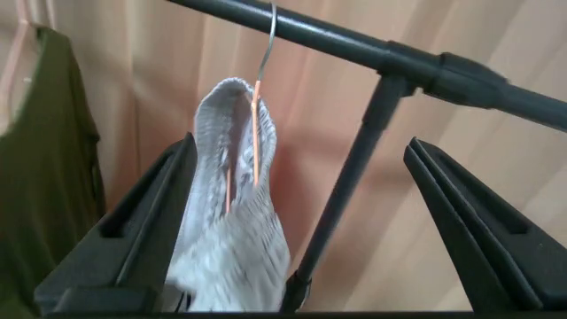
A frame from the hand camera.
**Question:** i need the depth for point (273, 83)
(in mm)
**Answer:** 434

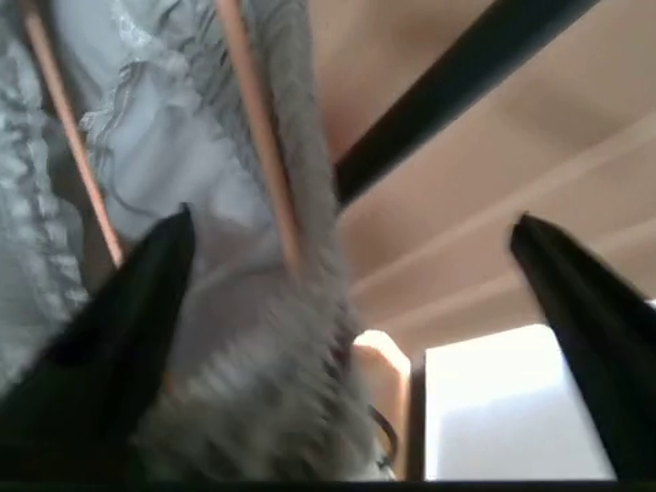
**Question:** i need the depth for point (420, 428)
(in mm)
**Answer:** 1182

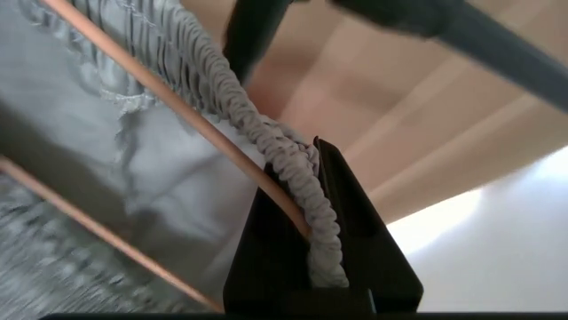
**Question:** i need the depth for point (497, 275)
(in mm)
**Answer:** 729

